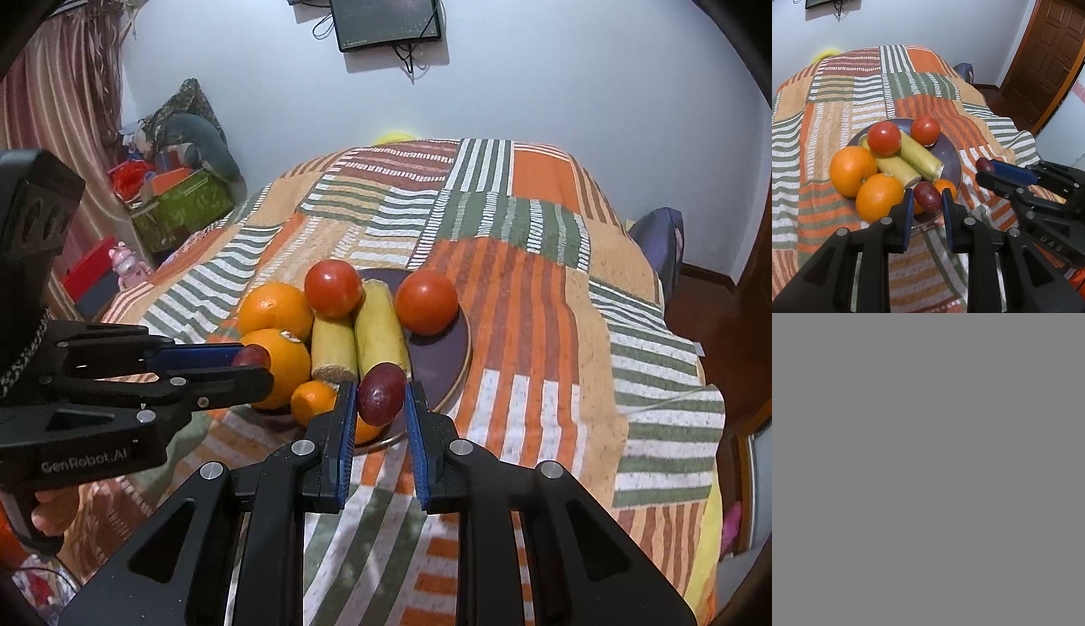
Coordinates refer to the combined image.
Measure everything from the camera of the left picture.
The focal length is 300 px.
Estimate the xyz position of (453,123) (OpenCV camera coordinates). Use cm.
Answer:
(30.7, -78.7, 97.9)

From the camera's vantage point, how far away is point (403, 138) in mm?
1080

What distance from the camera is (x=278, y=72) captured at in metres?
0.94

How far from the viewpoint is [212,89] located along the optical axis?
40.05 inches

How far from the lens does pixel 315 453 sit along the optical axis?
2.99 inches

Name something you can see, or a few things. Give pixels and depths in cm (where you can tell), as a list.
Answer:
- small orange (314,401): 19.0 cm
- screen (386,21)
- dark plate (448,347): 22.3 cm

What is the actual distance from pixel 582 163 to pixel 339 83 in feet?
3.51

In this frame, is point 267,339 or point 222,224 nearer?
point 267,339

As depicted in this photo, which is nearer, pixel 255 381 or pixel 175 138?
pixel 255 381

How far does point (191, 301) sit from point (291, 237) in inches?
6.52

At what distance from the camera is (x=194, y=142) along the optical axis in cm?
110.7

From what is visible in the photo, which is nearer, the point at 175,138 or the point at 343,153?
the point at 343,153

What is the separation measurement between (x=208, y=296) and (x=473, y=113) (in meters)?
1.14

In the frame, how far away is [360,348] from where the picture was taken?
21.9cm

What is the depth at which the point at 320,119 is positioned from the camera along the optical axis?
109.4cm

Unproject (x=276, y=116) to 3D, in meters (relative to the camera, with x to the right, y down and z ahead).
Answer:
(-0.475, -0.961, 1.112)

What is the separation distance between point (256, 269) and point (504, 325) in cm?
29.9

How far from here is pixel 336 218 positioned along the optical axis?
402mm
